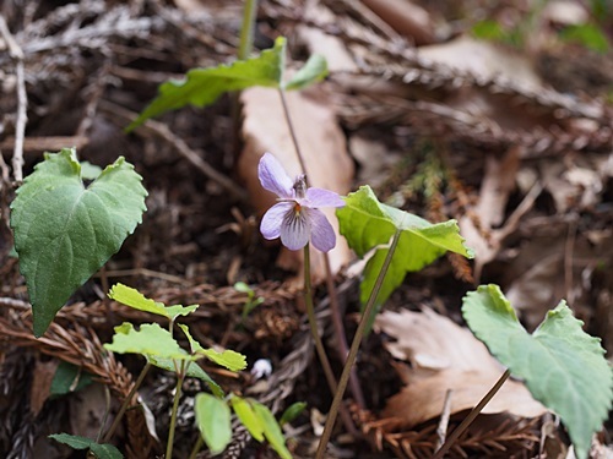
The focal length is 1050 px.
Operator: Measure the width of the dry brown leaf @ (312, 147) from the image.
Robot: 30 millimeters
Operator: How long is the green leaf @ (70, 227) from one end to the other?
Robot: 37 millimeters
Operator: Give an estimate of the overall length of the heart-shaped leaf @ (233, 81).
Robot: 51 millimeters
Operator: Please give distance of the dry brown leaf @ (312, 147) from the thin branch @ (177, 146).
Robot: 37 millimeters
